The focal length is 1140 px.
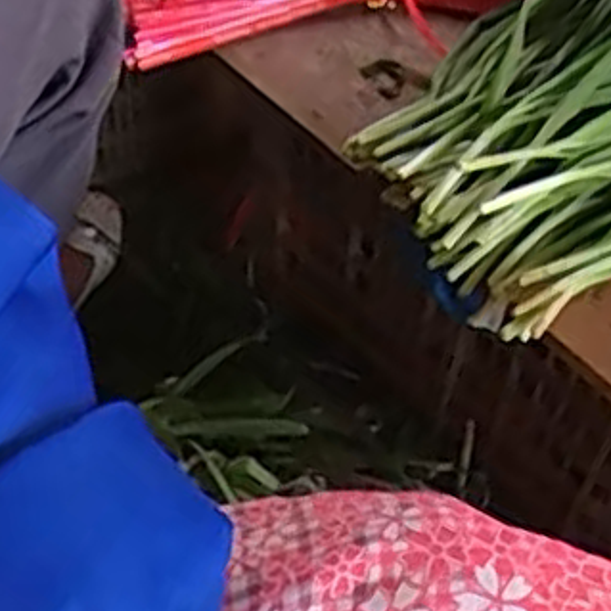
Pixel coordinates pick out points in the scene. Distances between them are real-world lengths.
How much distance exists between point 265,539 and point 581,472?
1.256ft

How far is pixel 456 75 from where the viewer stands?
70.7cm

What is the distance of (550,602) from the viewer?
0.36 metres

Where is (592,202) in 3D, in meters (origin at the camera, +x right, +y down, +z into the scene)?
(0.155, -0.056, 0.607)

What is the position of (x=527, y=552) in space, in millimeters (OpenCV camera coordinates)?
(74, 83, 376)

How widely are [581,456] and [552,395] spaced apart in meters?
0.04

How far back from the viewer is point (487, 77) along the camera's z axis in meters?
0.68

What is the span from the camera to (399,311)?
78.0cm

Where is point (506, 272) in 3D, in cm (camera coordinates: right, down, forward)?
(10.5, -1.7, 58.9)

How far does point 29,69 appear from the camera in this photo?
1.918 feet

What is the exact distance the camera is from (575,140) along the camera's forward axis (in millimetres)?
586

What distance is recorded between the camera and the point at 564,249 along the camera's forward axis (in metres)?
0.59

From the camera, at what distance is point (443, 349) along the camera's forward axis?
76.2 centimetres

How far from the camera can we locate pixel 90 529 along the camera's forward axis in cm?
29.7

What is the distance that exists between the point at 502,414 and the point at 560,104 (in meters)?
0.23

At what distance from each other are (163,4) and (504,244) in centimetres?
27.3

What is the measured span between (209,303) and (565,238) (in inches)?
14.75

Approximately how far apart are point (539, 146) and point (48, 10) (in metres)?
0.25
